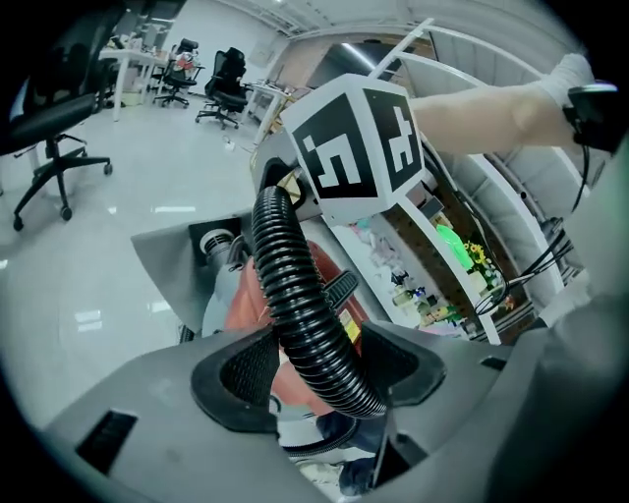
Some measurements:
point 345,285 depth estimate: 19.2 cm
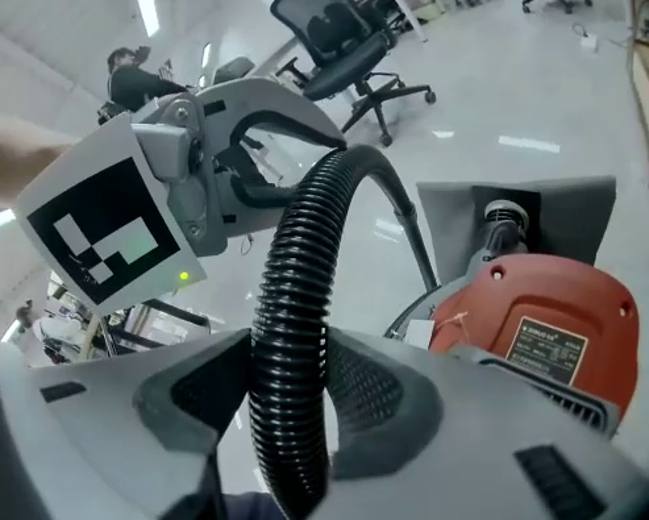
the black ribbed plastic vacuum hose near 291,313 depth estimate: 7.8 cm
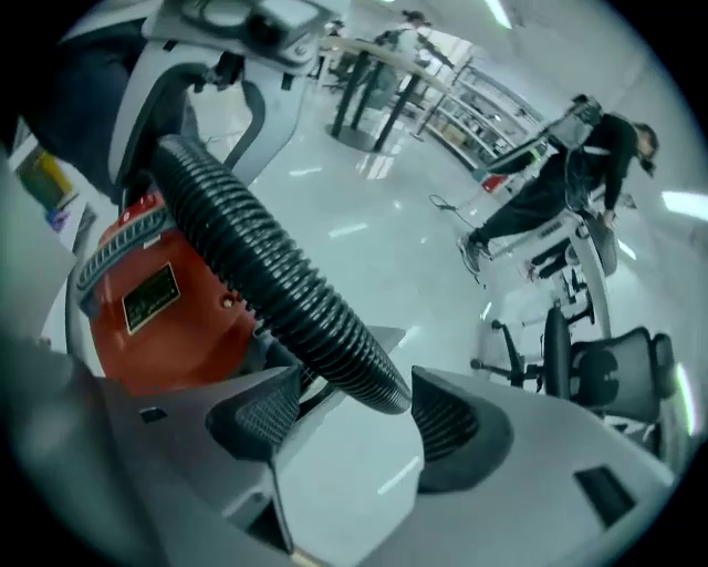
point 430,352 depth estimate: 67.6 cm
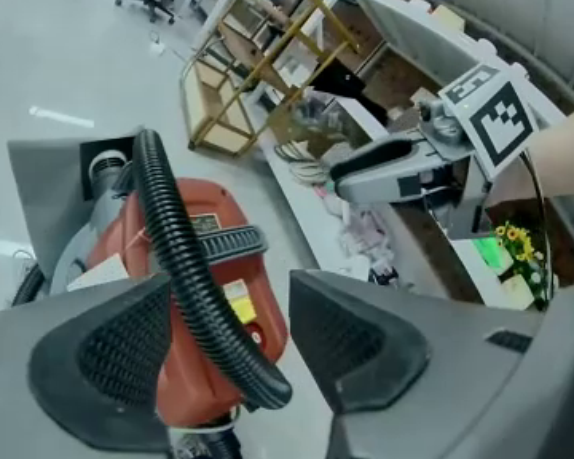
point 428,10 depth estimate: 63.7 cm
